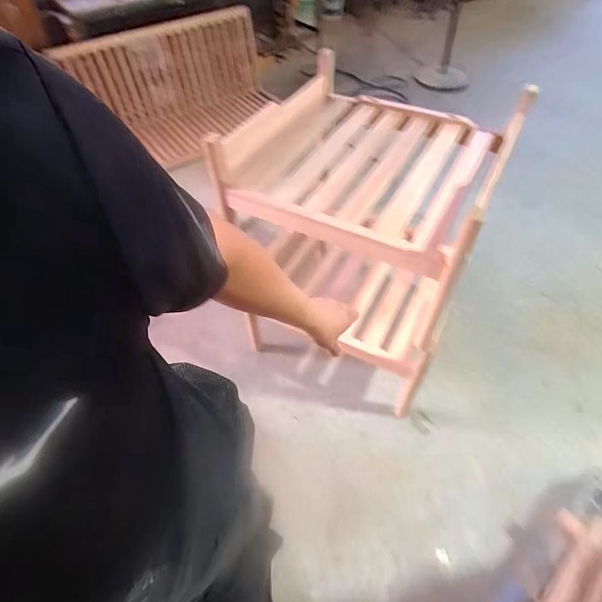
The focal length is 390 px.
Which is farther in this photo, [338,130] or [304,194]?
[338,130]

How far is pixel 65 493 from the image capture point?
1.161 feet

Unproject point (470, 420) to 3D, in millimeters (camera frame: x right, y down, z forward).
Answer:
(613, 432, 1394)

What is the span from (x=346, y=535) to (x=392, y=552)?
0.145 meters

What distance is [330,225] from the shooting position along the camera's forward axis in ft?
3.047

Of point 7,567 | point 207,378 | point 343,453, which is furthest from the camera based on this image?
point 343,453

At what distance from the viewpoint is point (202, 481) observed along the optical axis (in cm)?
37.7

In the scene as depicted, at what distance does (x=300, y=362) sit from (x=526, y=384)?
89.6 cm

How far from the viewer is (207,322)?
1.588m

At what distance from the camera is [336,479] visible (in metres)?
1.339

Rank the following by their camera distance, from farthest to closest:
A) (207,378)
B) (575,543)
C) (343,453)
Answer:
(343,453), (575,543), (207,378)

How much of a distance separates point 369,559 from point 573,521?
1.892ft

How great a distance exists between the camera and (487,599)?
3.319 feet

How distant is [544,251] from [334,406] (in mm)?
1487

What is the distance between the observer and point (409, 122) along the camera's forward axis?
1232 millimetres

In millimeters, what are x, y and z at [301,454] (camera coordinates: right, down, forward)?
(2, 552, 1381)

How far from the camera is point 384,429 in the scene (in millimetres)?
1399

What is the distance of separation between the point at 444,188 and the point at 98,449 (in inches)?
40.23

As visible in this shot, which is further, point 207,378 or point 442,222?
point 442,222

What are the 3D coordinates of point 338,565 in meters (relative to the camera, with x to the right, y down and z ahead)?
(0.116, 0.815, 1.181)

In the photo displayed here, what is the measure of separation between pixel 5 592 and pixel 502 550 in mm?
1235

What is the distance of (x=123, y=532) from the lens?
13.83 inches

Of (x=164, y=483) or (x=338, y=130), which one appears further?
(x=338, y=130)
